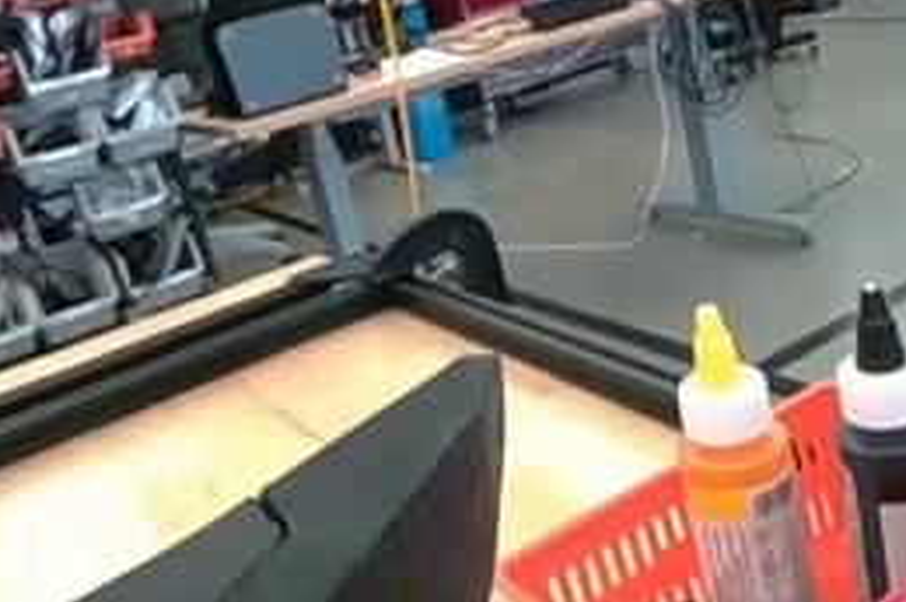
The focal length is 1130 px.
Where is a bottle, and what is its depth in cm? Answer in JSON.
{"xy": [739, 481], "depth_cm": 33.9}
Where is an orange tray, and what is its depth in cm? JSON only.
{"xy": [610, 568], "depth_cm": 36.6}
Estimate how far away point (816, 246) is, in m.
3.125
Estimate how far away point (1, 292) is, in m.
2.087
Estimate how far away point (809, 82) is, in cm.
494.6
